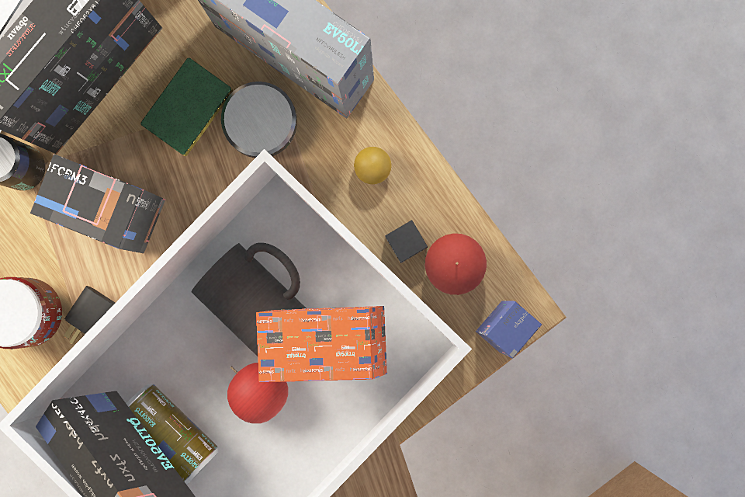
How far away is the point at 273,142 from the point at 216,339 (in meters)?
0.235

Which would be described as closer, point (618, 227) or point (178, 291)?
point (178, 291)

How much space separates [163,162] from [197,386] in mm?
260

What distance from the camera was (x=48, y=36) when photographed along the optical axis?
1547 mm

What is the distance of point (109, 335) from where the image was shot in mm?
1739

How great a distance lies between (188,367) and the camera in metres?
1.817

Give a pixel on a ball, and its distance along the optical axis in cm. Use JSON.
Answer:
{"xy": [372, 165], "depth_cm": 178.3}

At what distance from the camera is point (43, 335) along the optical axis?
176.1 cm

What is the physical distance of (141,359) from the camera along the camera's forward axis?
1.818m

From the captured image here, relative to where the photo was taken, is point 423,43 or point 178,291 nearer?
point 178,291

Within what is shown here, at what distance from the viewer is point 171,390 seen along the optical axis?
1.817 metres

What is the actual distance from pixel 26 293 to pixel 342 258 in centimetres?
35.6

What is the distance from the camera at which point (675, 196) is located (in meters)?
2.635

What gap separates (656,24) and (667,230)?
343mm

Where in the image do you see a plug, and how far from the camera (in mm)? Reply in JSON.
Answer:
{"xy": [86, 312], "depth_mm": 1791}

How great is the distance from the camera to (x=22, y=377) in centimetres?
182.3

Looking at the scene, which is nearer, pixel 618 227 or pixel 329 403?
pixel 329 403

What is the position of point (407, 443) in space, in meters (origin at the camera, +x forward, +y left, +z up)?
(2.628, -0.057, -0.322)

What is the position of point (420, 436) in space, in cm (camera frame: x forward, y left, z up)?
(262.8, -7.9, -31.0)
